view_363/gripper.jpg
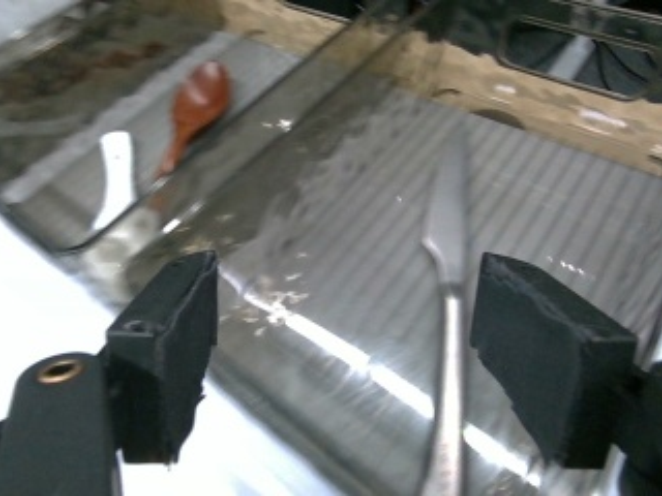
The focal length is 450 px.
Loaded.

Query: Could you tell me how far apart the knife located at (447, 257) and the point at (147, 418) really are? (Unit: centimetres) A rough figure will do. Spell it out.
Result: twenty centimetres
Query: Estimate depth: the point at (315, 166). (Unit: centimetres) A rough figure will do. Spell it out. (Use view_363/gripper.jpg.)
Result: twenty-eight centimetres
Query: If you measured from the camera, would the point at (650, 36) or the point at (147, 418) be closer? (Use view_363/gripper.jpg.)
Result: the point at (147, 418)
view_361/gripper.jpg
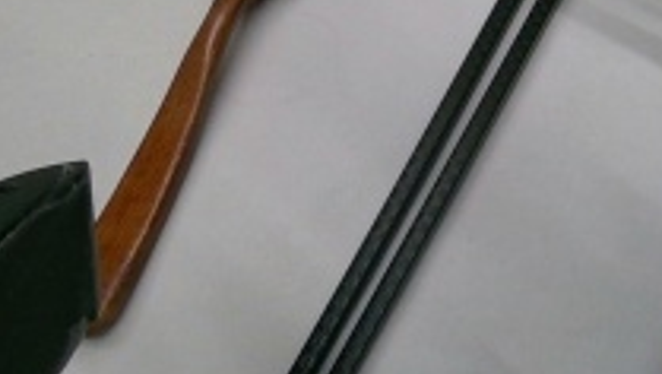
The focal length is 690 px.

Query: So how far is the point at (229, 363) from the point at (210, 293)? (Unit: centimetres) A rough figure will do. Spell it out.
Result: two centimetres
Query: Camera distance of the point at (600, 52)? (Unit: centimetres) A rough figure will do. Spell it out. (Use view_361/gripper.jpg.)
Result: eighteen centimetres
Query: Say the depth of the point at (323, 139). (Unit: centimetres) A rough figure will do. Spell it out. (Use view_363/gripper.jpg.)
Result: twenty-seven centimetres
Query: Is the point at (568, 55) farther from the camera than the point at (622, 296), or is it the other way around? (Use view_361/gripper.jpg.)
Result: the point at (568, 55)
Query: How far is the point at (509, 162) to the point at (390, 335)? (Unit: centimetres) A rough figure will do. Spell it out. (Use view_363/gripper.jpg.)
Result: fourteen centimetres
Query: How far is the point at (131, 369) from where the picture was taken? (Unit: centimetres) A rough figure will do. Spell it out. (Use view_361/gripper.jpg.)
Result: fifteen centimetres
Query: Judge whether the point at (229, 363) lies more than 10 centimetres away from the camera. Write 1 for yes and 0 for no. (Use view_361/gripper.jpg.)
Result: 1
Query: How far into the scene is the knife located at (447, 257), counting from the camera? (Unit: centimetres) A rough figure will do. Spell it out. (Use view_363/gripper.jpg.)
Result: twenty-four centimetres
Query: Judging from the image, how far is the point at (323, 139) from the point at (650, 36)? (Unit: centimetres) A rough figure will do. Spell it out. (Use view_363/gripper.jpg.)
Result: eighteen centimetres
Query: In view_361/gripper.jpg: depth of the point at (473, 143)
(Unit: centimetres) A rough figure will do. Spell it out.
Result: seventeen centimetres
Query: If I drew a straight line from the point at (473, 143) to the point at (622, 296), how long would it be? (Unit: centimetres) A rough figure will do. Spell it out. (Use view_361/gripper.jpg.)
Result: five centimetres
